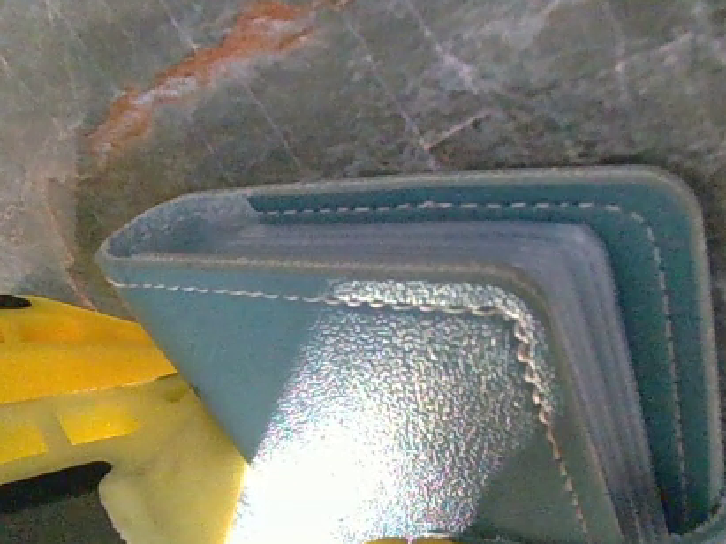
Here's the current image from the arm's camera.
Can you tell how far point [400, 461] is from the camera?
Point [400, 461] sits about 3 in away.
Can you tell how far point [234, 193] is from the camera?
Point [234, 193] sits about 4 in away.
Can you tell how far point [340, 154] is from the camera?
Point [340, 154] sits about 3 in away.
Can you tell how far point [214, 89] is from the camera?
Point [214, 89] sits about 4 in away.
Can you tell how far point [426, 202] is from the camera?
Point [426, 202] sits about 3 in away.
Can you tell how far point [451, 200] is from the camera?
Point [451, 200] sits about 3 in away.
